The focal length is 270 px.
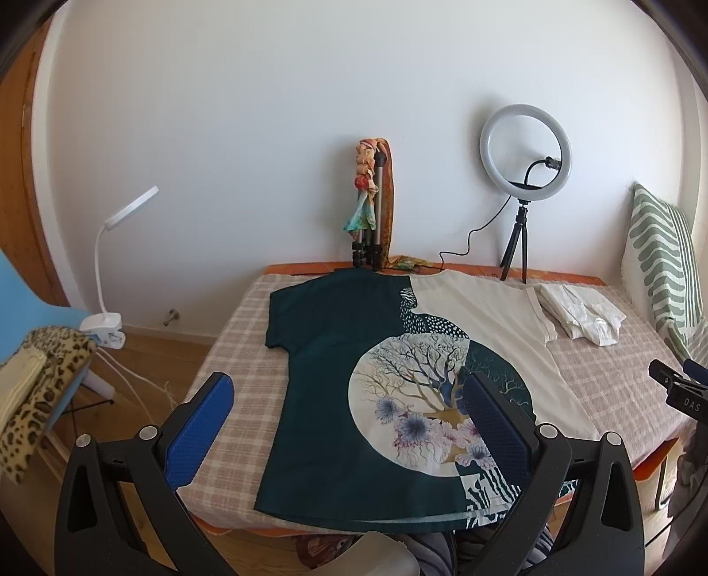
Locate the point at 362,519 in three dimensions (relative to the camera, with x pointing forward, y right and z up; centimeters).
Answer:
(21.2, 1.3, -23.4)

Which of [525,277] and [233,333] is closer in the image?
[233,333]

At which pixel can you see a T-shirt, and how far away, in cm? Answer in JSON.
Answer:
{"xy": [354, 380], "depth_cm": 38.5}

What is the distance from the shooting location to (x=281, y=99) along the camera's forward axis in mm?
526

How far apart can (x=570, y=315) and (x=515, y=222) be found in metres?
0.32

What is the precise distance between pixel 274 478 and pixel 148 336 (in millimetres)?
1103

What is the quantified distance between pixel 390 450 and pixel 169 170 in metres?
0.87

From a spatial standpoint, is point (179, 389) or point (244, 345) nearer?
point (244, 345)

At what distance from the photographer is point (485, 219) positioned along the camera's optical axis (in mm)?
659

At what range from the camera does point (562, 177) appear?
1.535 feet

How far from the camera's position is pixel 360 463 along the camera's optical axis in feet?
0.90

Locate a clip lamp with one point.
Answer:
(105,322)

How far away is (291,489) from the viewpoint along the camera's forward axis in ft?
0.80

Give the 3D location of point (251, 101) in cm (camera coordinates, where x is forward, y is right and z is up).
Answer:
(52.6, -24.7, 48.2)

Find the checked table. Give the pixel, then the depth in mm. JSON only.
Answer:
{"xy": [230, 354], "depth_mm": 444}

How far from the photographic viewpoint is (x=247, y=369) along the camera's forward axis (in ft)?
1.36

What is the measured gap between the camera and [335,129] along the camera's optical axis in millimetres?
566

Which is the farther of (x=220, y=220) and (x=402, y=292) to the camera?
(x=220, y=220)

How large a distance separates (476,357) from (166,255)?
0.94 metres

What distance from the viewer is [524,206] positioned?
629 mm
